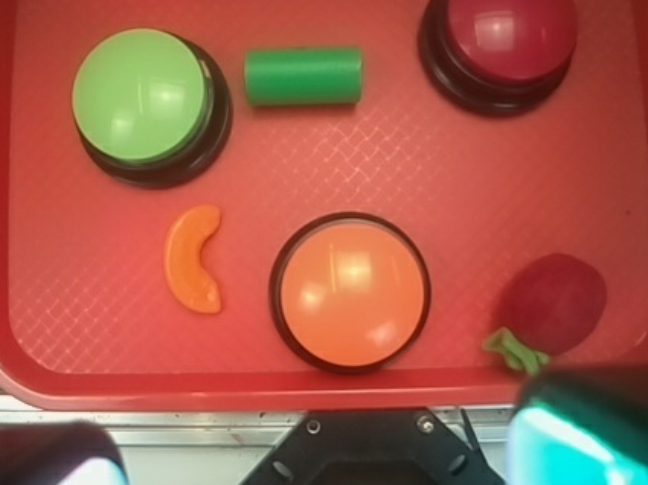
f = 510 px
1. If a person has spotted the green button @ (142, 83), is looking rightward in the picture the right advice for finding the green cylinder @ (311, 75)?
yes
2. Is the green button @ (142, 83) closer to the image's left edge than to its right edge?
yes
